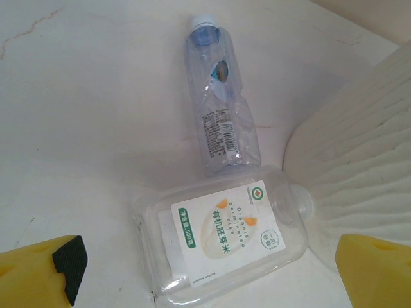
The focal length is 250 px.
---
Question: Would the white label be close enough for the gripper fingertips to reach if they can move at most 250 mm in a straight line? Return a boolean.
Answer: true

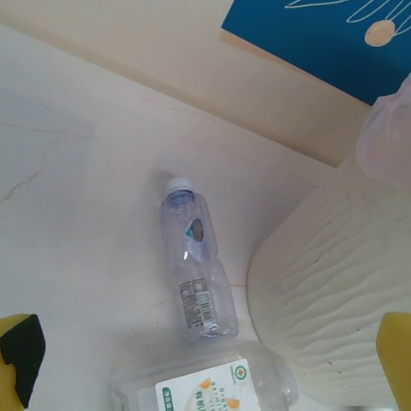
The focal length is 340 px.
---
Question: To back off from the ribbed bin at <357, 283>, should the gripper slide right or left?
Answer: left

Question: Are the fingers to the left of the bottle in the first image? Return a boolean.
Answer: true

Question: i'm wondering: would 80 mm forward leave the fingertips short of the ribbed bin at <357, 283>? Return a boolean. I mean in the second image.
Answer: true

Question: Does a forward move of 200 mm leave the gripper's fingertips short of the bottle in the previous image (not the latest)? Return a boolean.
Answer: false

